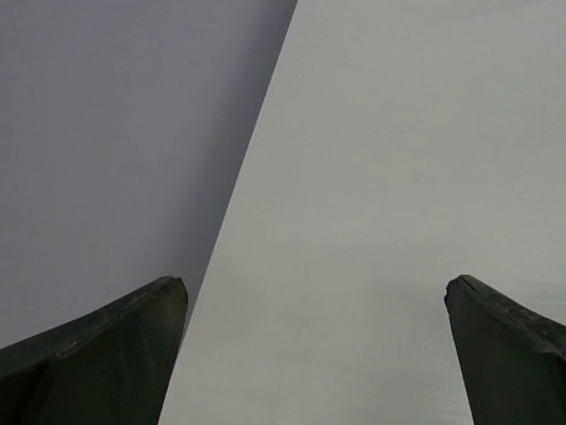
Question: Figure out the depth difference between the point at <438, 189> and the closer point at <519, 256>
Measure in millimetres. No need to be exact. Reply in plain English.
Answer: The depth of the point at <438, 189> exceeds that of the point at <519, 256> by 45 millimetres.

Question: Figure out the depth difference between the point at <187, 78> and the closer point at <465, 45>
Measure in millimetres. No need to be exact. Reply in plain English.
Answer: The depth of the point at <187, 78> exceeds that of the point at <465, 45> by 72 millimetres.

Question: What depth would a depth sensor at the camera report for the point at <117, 69>? Measure in millimetres. No need to be exact. Reply in plain English.
Answer: The distance between the lens and the point at <117, 69> is 346 millimetres.

Question: Check whether the distance from the camera to the point at <80, 310> is below 740 millimetres.
Answer: Yes

Question: Give me the range from the camera to the point at <286, 411>. Measure in millimetres. No need to be exact. Reply in plain English.
Answer: The point at <286, 411> appears at a camera distance of 273 millimetres.

